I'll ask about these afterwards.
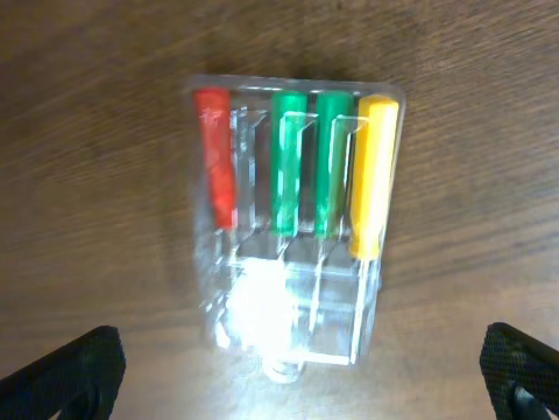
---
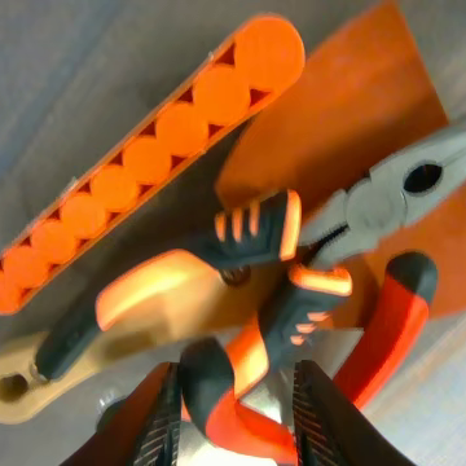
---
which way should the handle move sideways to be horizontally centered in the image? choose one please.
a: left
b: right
a
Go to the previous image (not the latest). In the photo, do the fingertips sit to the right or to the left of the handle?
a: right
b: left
b
